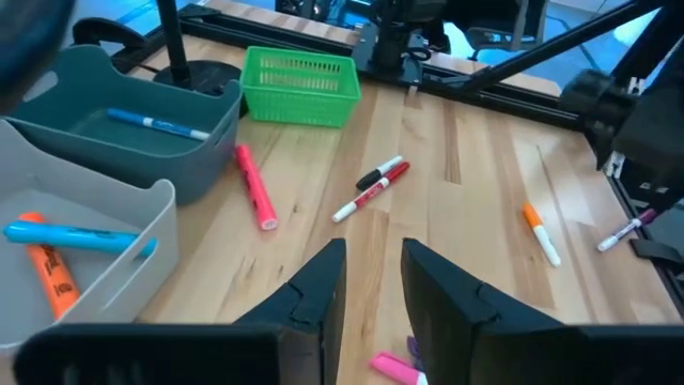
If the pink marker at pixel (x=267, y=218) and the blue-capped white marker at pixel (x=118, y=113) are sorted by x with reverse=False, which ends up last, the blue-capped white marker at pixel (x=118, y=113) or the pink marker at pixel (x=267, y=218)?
the pink marker
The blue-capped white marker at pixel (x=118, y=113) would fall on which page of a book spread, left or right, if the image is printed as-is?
left
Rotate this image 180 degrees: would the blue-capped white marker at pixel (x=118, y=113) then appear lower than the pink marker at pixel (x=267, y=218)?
yes
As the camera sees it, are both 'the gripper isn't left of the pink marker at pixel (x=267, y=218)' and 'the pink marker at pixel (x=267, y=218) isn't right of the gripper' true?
yes
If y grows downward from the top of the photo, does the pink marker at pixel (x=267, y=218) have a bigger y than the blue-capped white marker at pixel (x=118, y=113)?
yes
